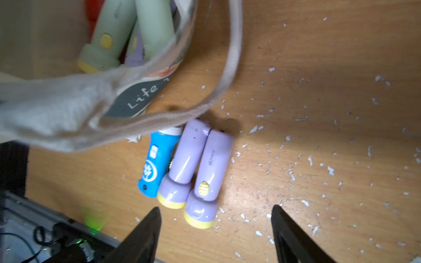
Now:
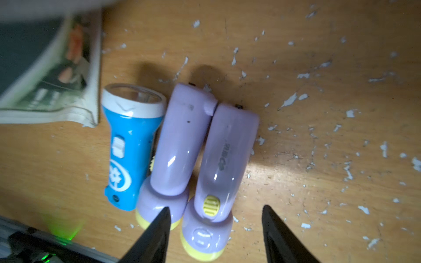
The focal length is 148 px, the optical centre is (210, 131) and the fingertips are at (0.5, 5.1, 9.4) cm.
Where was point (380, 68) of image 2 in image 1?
[299, 113]
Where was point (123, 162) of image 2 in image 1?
[155, 161]
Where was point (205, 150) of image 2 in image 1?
[202, 157]
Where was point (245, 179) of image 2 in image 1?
[228, 179]
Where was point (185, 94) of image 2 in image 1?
[193, 123]
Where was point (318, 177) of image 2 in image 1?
[274, 179]
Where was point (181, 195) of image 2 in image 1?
[187, 184]
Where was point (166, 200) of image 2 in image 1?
[178, 185]
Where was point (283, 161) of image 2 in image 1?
[252, 167]
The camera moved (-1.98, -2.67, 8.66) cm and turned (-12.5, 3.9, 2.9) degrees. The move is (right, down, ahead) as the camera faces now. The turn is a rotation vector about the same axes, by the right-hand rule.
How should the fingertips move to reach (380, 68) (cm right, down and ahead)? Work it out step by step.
Match in image 1: (299, 113)
Lens distortion: small
Without the rotation = (299, 113) rotated by (12.5, -3.9, -2.9) degrees = (288, 76)
Disparity in x = 288 − 380 = -92 px
Pixels from centre = 288 − 210 = 78 px
Depth = (focal length × move right − pixels from centre × move ahead) ÷ disparity = (148 × (-1.98) − 78 × 8.66) ÷ (-92) = (-293.04 − 675.48) ÷ (-92) = -968.52 ÷ (-92) = 10.5 cm
Right of the camera ≈ 12.1 cm
Down from the camera ≈ -4.2 cm
From the fingertips = (right, down, depth) − fingertips = (12.1, -4.2, 10.5) − (0.5, 5.1, 9.4) = (11.6, -9.3, 1.1) cm
Between the fingers? no
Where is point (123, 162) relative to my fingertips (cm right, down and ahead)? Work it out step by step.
Match in image 1: (155, 161)
Lens distortion: small
Without the rotation = (155, 161) rotated by (12.5, -3.9, -2.9) degrees = (145, 132)
Disparity in y = 132 − 162 = -30 px
Pixels from centre = 132 − 131 = 1 px
Depth = (focal length × move down − pixels from centre × move ahead) ÷ disparity = (148 × (-2.67) − 1 × 8.66) ÷ (-30) = (-395.16 − 8.66) ÷ (-30) = -403.82 ÷ (-30) = 13.5 cm
Right of the camera = (x − centre x) × depth ÷ focal length = (123 − 210) × 13.5 ÷ 148 = -7.9 cm
Down from the camera = (y − centre y) × depth ÷ focal length = (162 − 131) × 13.5 ÷ 148 = 2.8 cm
From the fingertips = (right, down, depth) − fingertips = (-7.9, 2.8, 13.5) − (0.5, 5.1, 9.4) = (-8.4, -2.3, 4.1) cm
Between the fingers? no
